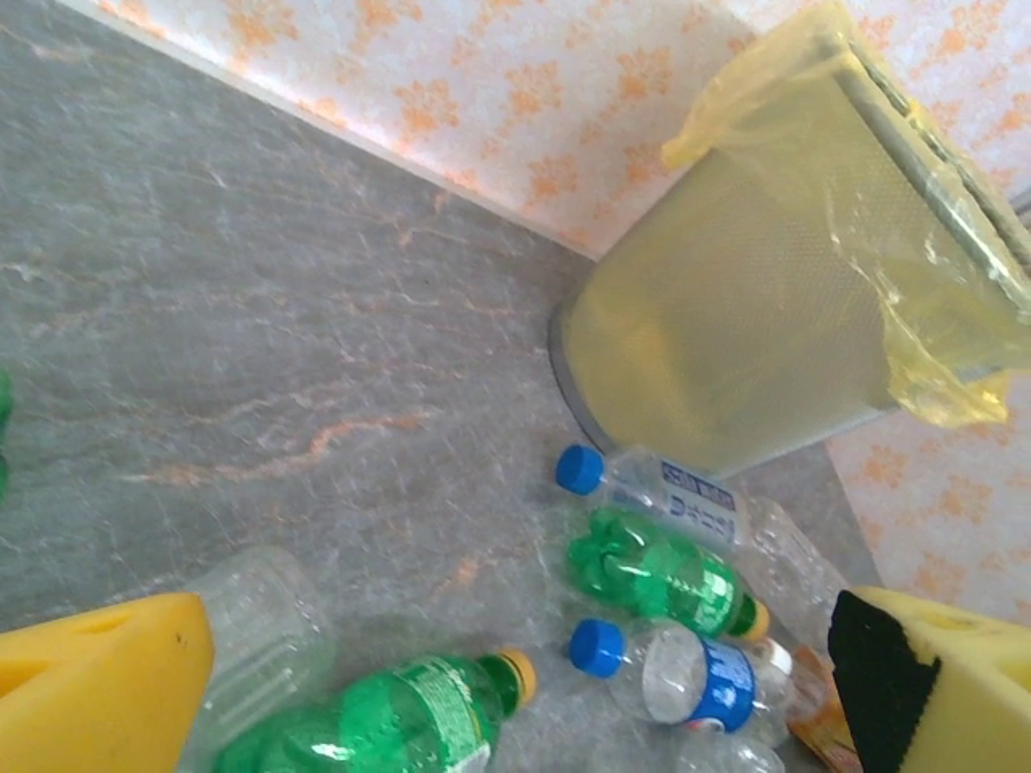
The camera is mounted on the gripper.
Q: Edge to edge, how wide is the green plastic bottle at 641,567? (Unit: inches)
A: 2.2 in.
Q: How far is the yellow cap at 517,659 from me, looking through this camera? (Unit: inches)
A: 13.1 in.
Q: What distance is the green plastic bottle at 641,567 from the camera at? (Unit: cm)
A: 39.1 cm.
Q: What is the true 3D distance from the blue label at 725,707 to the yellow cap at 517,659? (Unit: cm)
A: 14.0 cm.
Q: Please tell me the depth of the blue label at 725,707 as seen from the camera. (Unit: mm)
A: 374 mm.
